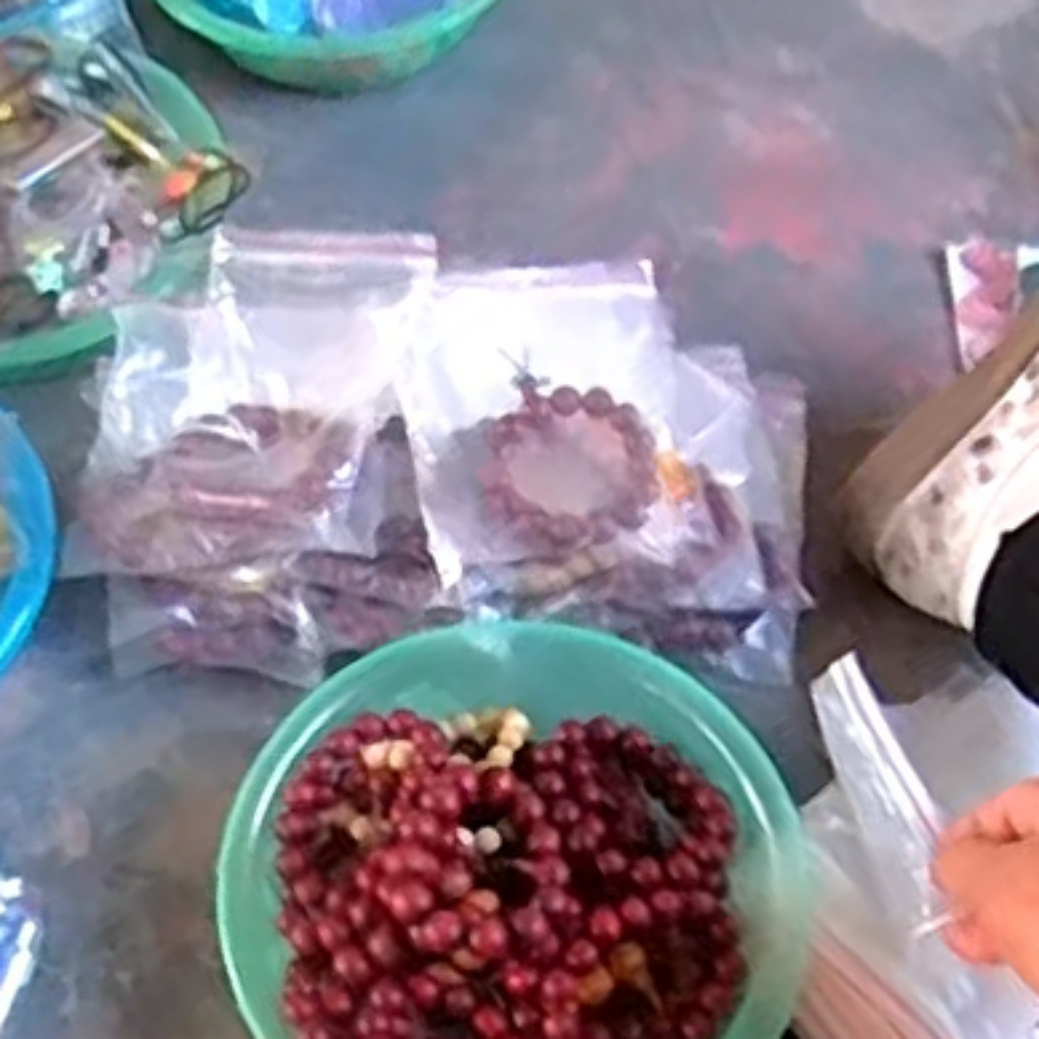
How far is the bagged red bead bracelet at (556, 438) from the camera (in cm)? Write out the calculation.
Edges: (403, 422), (749, 422)
True span: about 16.4 cm
Span in pixels = 749 - 403 = 346 px
Focal length: about 1490 px
Distance = focal length * true span / span in pixels = 1490 * 16.4 / 346 = 70.6 cm
